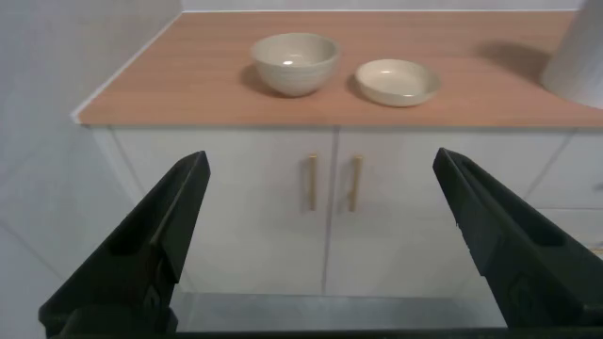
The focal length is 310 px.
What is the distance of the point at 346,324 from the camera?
0.977 m

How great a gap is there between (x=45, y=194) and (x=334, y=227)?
1.719 feet

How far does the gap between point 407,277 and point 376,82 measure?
0.576 m

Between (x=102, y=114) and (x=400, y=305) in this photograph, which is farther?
(x=400, y=305)

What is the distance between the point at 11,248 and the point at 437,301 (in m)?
1.085

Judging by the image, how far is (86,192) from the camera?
509 mm

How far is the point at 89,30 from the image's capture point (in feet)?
1.658

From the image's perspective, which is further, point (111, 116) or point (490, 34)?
point (490, 34)

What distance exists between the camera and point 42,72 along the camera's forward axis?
423mm

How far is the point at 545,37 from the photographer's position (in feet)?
2.499

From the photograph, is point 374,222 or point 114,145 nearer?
point 114,145

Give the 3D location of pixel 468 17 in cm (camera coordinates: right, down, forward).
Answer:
(47.7, -44.5, 86.2)

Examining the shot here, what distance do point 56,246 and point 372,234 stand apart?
23.53 inches

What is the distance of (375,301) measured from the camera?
1018mm

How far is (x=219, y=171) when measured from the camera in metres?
0.576

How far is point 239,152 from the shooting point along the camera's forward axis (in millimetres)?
541

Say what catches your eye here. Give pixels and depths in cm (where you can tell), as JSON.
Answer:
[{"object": "shallow beige plate", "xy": [396, 81], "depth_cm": 55.6}, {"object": "beige bowl", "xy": [294, 62]}]

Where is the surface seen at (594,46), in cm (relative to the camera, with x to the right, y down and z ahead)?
(44.9, -19.5, 46.4)
